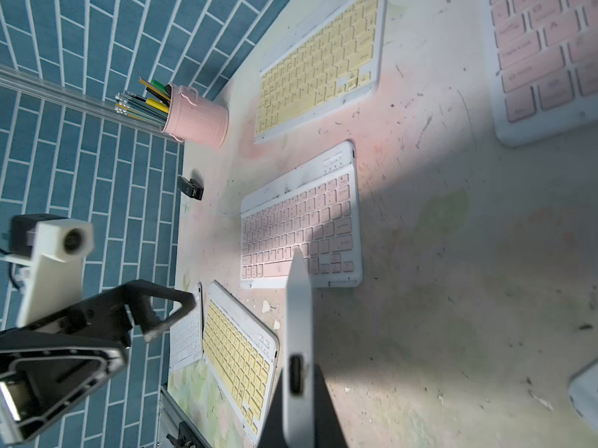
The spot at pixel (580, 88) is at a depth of 6.1 inches.
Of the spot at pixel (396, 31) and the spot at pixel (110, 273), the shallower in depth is the spot at pixel (396, 31).
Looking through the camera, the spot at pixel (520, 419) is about 6.1 inches away.
